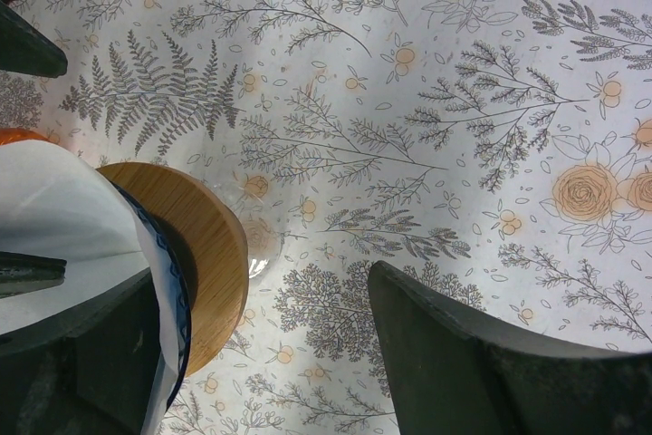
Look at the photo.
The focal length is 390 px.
**Question:** How much do the fingers need to go left or right to get in line with the wooden collar at (206, 262)? Use cm.
**Answer:** Left: 2.7 cm

**Question:** how far forward must the claw go to be level with the wooden collar at (206, 262)
Use cm.
**Answer:** 1.1 cm

**Question:** Euclidean distance, fingertips → the white coffee filter at (21, 204)? Use cm.
**Answer:** 8.5 cm

